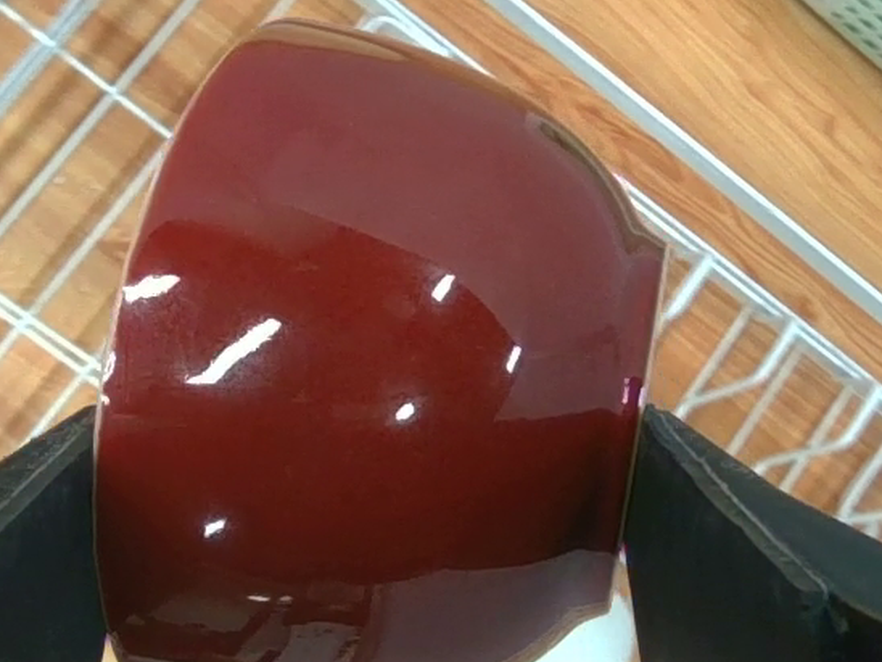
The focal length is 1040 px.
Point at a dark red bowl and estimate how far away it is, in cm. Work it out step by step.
Position in the image: (377, 372)
Edges: (110, 346), (638, 426)
Size in the image = sqrt((638 - 110)**2 + (426 - 346)**2) = 534 px
Actual size ~ 6.8 cm
Depth = focal length * actual size / size in the image = 1040 * 6.8 / 534 = 13.2 cm
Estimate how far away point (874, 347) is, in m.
0.458
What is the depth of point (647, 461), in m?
0.128
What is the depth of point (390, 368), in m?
0.124
